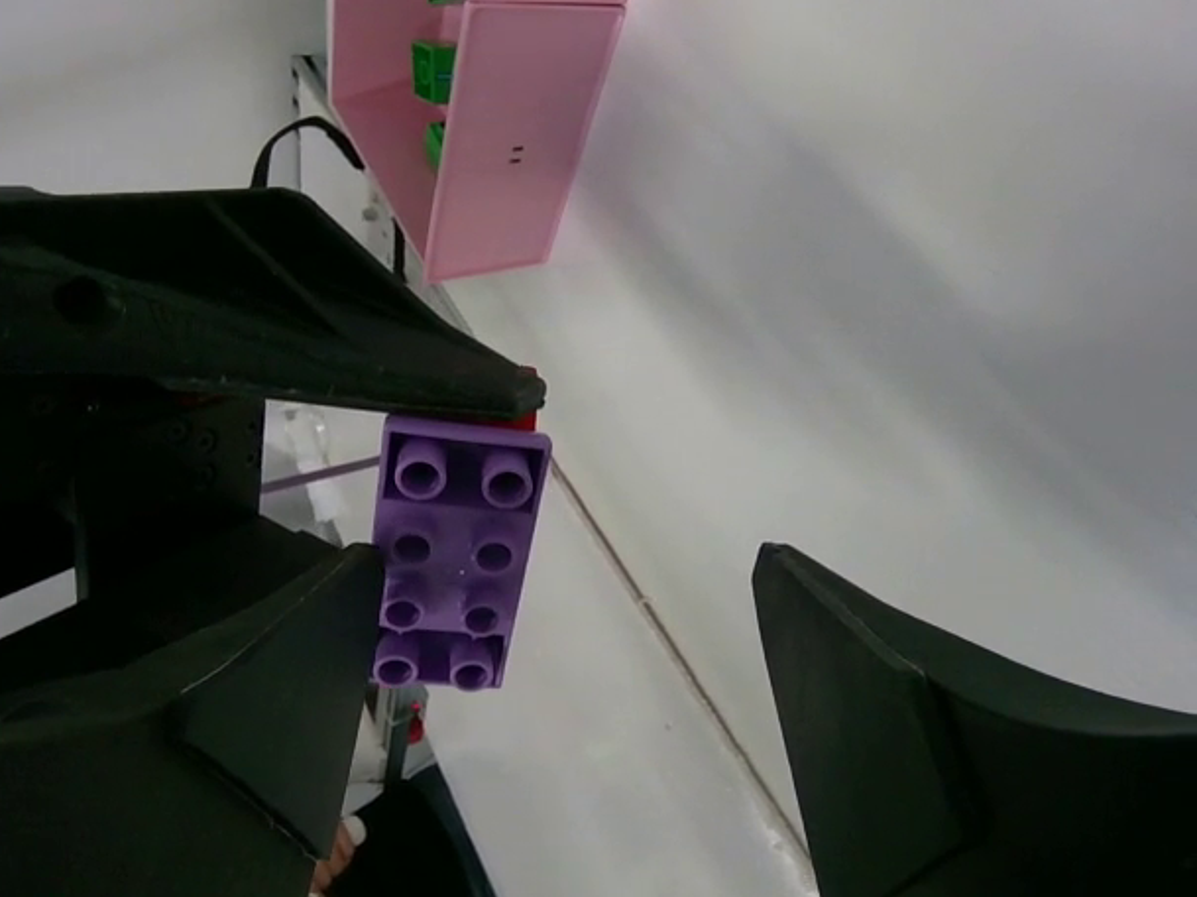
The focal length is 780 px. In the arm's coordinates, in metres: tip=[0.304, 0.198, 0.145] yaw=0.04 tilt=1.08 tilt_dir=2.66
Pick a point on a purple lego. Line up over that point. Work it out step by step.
Purple lego: at (460, 484)
Where the gripper would land: (1027, 405)
Gap right in the picture ≈ -0.015 m
Gap up in the picture ≈ 0.014 m, ignoring height (the point only appears below the landing spot because of the viewpoint)
Picture right, in the arm's axes = (cos(yaw), sin(yaw)) = (cos(0.04), sin(0.04)) = (0.999, 0.040)
Picture up, in the arm's axes = (-sin(yaw), cos(yaw)) = (-0.040, 0.999)
Move = gap right * picture right + gap up * picture up = -0.015 * (0.999, 0.040) + 0.014 * (-0.040, 0.999) = (-0.016, 0.013) m
Target = tip + move = (0.304, 0.198) + (-0.016, 0.013) = (0.288, 0.211) m
Length of the move = sqrt((-0.016)^2 + 0.013^2) = 0.021 m
Lined up before moving (within 0.02 m)? 0.021 >= 0.02, so no
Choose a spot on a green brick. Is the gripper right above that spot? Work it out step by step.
Green brick: at (435, 58)
Where the gripper would land: (1027, 405)
Gap right in the picture ≈ -0.358 m
Gap up in the picture ≈ 0.111 m
Picture right, in the arm's axes = (cos(yaw), sin(yaw)) = (cos(0.04), sin(0.04)) = (0.999, 0.040)
Picture up, in the arm's axes = (-sin(yaw), cos(yaw)) = (-0.040, 0.999)
Move = gap right * picture right + gap up * picture up = -0.358 * (0.999, 0.040) + 0.111 * (-0.040, 0.999) = (-0.362, 0.097) m
Target = tip + move = (0.304, 0.198) + (-0.362, 0.097) = (-0.058, 0.295) m
Length of the move = sqrt((-0.362)^2 + 0.097^2) = 0.375 m
Lined up (within 0.02 m)? 0.375 >= 0.02, so no
